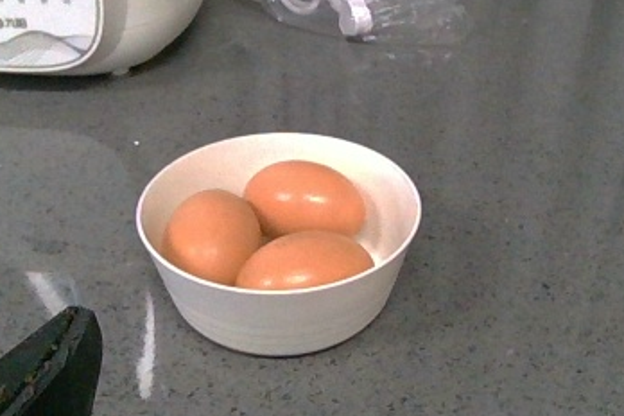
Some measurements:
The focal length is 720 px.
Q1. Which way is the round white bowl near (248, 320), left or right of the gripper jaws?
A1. left

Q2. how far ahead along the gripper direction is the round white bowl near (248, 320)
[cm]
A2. 12.8 cm

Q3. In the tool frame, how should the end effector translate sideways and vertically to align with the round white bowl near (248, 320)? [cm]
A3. left by 3.5 cm, down by 11.5 cm

